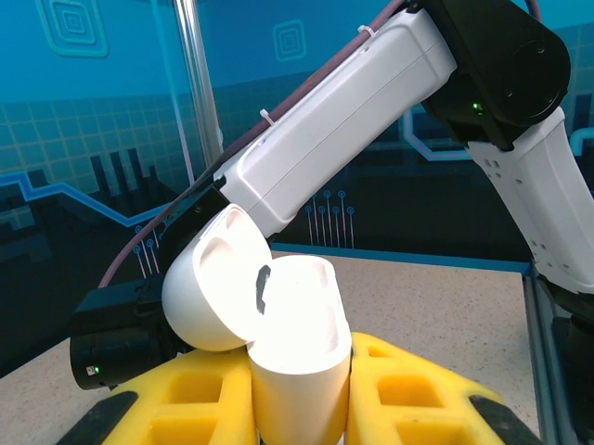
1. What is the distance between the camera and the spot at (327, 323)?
Maybe 7.9 cm.
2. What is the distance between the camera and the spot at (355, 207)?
Maybe 83.7 cm.
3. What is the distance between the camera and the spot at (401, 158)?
Maybe 75.2 cm.
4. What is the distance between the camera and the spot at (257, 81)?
Maybe 84.6 cm.
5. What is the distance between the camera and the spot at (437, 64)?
Maybe 24.2 cm.
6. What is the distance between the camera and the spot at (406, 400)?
Maybe 6.9 cm.
